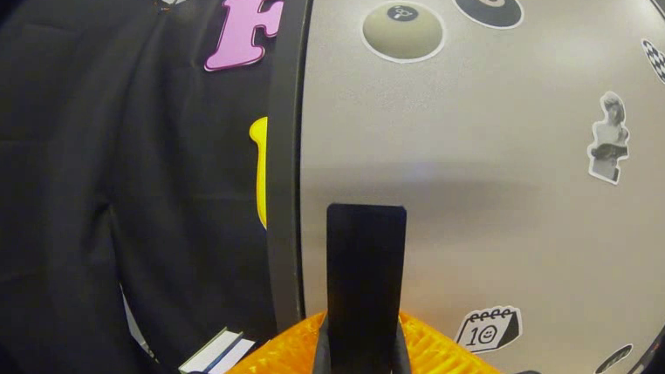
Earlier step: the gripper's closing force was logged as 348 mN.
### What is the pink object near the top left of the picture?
A letter F

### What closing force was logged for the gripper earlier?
The logged closing force was 348 mN.

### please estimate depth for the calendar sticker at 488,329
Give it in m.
0.127 meters

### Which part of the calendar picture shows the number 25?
None of it does; the number on the calendar picture is 10.

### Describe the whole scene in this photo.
A smooth silver-grey surface with several stickers or magnets on it fills the right side, and black cloth hangs on the left. A pink letter F and a yellow shape show against the dark area. The gripper, with orange and black parts, reaches in from the bottom.

